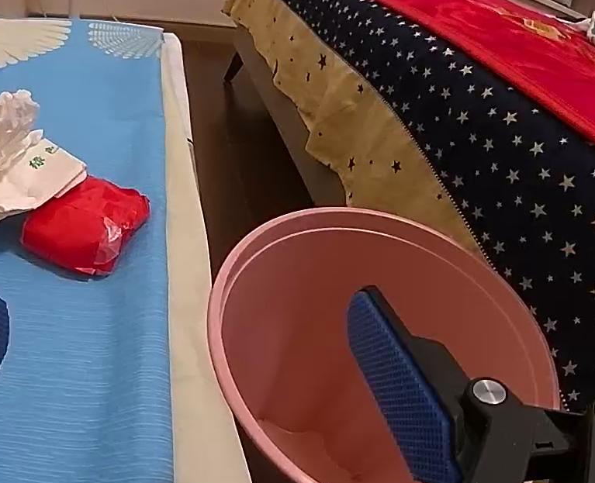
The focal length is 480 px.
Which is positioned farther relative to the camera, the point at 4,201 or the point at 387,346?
the point at 4,201

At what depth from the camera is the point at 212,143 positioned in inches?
45.10

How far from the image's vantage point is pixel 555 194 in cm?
31.8

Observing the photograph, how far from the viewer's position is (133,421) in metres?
0.182

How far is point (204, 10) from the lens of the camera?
1560 mm

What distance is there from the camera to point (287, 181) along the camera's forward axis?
1.083 metres

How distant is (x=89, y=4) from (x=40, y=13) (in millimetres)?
188

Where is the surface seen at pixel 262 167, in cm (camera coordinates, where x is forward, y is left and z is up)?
(111.0, 8.1, 17.4)

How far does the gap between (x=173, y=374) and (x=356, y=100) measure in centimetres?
46.3

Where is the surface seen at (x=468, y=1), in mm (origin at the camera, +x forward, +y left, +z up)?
(613, -273, 334)

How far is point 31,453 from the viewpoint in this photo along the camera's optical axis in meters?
0.162

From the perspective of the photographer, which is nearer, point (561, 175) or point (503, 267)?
point (561, 175)

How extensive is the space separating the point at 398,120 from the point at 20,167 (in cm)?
38.7

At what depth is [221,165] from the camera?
1.078 metres

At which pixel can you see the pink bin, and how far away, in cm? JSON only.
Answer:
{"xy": [296, 336], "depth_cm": 42.8}

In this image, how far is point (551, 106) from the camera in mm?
331

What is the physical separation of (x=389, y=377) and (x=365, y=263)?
0.304 m

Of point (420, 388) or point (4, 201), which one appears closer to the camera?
point (420, 388)
